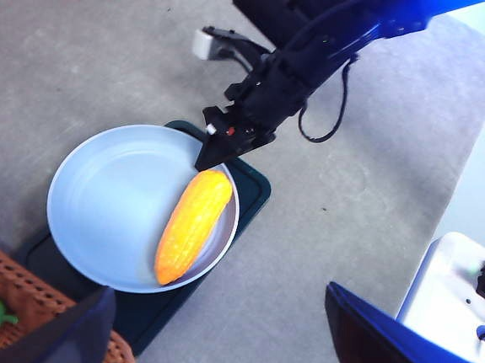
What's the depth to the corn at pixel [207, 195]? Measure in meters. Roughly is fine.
About 0.42 m from the camera.
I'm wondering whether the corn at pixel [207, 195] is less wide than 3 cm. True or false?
False.
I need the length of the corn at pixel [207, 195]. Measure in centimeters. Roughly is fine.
Around 14 cm, longest side.
